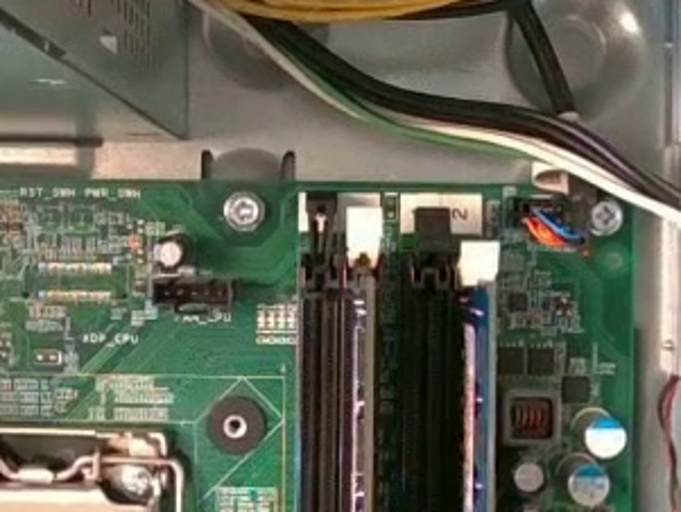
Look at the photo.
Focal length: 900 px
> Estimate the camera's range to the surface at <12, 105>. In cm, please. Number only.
13.5
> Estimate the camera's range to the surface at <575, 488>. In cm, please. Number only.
17.5
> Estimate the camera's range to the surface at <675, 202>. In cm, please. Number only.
17.1
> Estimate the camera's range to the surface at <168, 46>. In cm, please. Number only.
16.6
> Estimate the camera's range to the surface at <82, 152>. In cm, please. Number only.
18.4
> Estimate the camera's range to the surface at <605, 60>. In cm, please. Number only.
19.2
